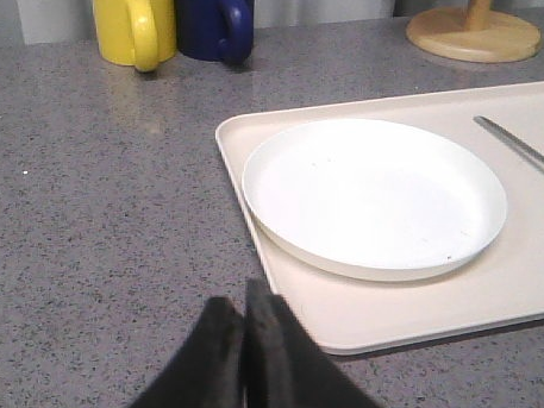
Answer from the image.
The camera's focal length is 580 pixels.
Input: What depth would a depth sensor at the camera report for the surface at column 395, row 352?
Output: Close to 0.325 meters.
Input: Could you estimate how far the surface at column 468, row 223 is from the camera?
Output: I'd estimate 0.409 meters.
Input: Please estimate how far the surface at column 162, row 196 lies from the surface at column 524, row 180.
Output: 0.277 meters
